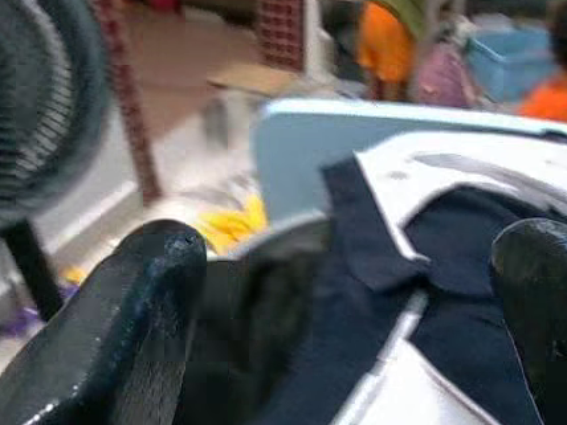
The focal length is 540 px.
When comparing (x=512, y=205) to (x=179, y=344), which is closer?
(x=179, y=344)

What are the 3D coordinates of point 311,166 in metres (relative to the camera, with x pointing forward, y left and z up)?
(0.521, -0.028, 0.044)

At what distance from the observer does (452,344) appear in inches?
10.95

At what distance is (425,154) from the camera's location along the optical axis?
410 mm

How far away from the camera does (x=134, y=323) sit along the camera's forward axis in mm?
67

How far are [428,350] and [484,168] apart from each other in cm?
18.0

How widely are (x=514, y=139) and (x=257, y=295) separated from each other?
24.6 cm

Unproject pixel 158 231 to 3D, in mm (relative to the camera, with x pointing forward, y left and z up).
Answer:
(92, 21, -3)

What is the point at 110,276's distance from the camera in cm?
7.5

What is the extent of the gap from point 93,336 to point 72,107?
1.523 feet

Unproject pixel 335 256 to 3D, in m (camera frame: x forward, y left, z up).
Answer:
(0.389, -0.038, -0.032)

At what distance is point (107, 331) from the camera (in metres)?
0.064

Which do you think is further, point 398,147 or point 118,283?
point 398,147

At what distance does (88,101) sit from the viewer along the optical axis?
482 mm

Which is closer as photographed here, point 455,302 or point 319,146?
point 455,302

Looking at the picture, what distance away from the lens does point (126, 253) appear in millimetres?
83

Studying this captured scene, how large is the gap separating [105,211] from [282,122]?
787 mm

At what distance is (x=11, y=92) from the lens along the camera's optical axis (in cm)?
46.9

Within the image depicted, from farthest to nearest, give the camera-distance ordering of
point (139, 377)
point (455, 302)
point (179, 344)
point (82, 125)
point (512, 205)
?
point (82, 125), point (512, 205), point (455, 302), point (179, 344), point (139, 377)

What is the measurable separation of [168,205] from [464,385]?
1.129 meters

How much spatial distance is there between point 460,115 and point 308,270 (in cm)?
21.1

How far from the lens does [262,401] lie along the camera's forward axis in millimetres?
298

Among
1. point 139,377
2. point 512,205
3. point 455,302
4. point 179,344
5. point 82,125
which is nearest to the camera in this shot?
point 139,377
